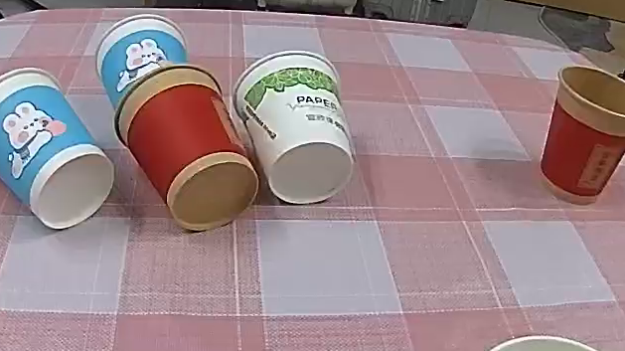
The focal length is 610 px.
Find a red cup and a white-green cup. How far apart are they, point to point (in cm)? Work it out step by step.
Red cup: pixel (592, 134), depth ≈ 39.5 cm
White-green cup: pixel (296, 126), depth ≈ 37.0 cm
Gap across the image ≈ 20.7 cm
Depth gap = 39.5 − 37.0 = 2.5 cm
Distance = √(gap across the image² + depth gap²) = √(20.7² + 2.5²) = 20.9 cm
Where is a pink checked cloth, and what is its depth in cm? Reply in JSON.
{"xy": [225, 348], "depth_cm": 30.4}
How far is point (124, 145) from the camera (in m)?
0.38
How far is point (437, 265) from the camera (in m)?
0.37
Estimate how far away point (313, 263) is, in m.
0.36
